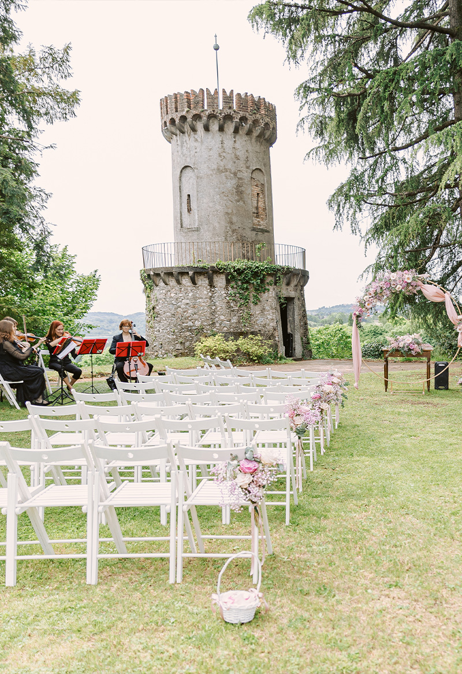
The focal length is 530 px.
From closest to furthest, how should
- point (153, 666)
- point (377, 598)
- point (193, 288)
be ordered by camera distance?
1. point (153, 666)
2. point (377, 598)
3. point (193, 288)

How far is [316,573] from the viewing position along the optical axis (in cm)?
324

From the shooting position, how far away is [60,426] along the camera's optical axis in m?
4.21

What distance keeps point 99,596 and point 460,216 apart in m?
13.3

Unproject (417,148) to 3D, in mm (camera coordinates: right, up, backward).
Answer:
(3871, 3907, -10977)

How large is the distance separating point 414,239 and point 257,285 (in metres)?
8.94

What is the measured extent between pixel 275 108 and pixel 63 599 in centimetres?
2510

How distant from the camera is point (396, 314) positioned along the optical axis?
13.5 meters

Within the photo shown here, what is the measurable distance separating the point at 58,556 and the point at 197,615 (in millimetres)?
1027

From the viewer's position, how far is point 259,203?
24.2m

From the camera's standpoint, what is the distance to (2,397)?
10961 millimetres

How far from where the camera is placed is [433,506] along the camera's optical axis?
431 centimetres

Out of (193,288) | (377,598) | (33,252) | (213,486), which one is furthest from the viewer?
(193,288)

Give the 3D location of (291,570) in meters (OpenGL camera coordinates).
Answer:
(0.38, -1.46, -3.31)

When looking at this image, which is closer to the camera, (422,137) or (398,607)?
(398,607)

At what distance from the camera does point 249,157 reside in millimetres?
23516

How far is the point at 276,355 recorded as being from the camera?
2120cm

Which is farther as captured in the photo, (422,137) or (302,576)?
(422,137)

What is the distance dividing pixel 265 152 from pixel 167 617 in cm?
2384

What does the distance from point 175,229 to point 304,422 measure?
20538mm

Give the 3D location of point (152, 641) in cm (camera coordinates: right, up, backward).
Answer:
(-38, -148, -256)

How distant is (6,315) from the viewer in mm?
11273

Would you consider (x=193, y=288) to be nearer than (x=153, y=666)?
No
